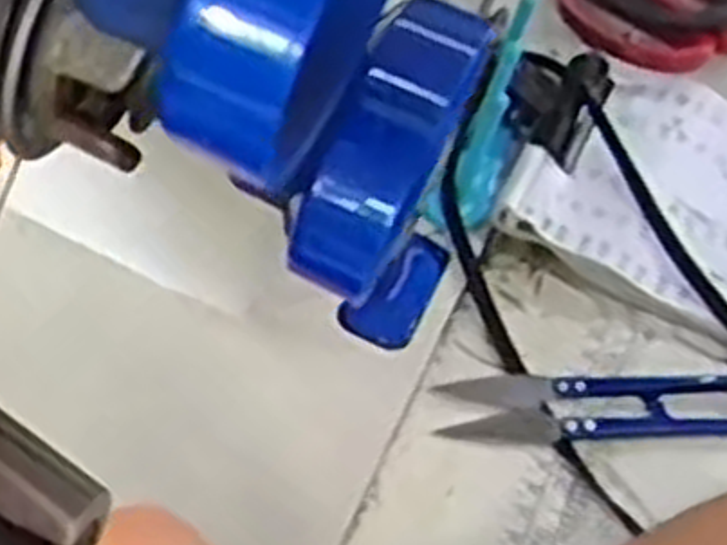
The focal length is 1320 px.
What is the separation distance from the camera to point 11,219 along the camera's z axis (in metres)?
0.49

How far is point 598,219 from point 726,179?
2.57 inches

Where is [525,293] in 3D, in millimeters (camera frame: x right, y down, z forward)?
(62, 8, 525)

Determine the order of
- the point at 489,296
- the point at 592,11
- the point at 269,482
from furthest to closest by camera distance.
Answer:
the point at 592,11 → the point at 489,296 → the point at 269,482

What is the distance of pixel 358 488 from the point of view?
0.46 meters

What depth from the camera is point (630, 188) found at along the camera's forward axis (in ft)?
1.75

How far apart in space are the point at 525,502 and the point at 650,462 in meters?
0.04

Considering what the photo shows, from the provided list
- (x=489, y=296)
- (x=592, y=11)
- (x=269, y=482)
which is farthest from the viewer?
(x=592, y=11)

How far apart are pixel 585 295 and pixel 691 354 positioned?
4.5 centimetres

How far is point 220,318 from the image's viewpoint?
485 millimetres

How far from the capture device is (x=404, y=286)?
51.3 centimetres

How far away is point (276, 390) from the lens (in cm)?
47.1

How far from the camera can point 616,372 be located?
501mm

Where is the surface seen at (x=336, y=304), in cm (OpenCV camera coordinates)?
(-1.0, 1.2, 50.4)

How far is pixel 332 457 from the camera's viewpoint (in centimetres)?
46.6

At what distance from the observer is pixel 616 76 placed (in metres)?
0.58

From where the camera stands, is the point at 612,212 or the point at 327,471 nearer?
the point at 327,471

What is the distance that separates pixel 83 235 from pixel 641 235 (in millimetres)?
211

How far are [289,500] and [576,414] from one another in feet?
0.35

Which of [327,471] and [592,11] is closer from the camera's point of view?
[327,471]

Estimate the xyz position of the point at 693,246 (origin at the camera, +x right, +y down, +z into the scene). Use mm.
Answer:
(124, -10, 530)

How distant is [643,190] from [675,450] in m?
0.11

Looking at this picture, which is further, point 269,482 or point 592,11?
point 592,11
